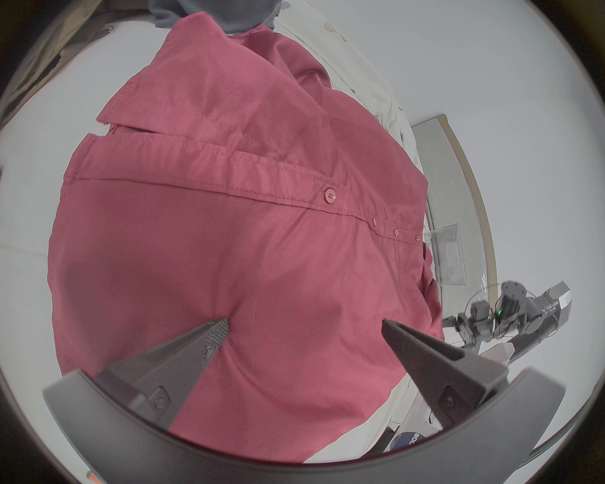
What's the depth of the surface at (260, 104) in this frame? I need it in millimeters.
Answer:
85
distance from the surface at (288, 204) to the surface at (344, 244)? I need it in millimeters.
Answer:
66
The surface at (300, 336) is how far from the camera? I need it in millimeters.
Answer:
104
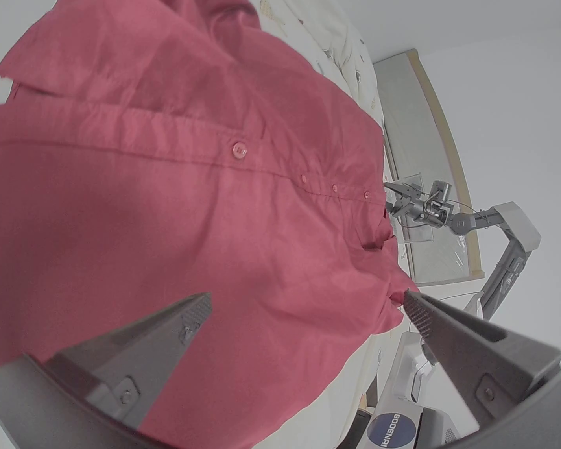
What's the depth of the surface at (285, 86) in this frame? I need it in millimeters.
Answer:
187
distance from the surface at (261, 351) to the surface at (160, 160)? I need it in millimeters.
Answer:
143
The surface at (160, 160) is how far from the camera? I need it in millimeters.
Answer:
103
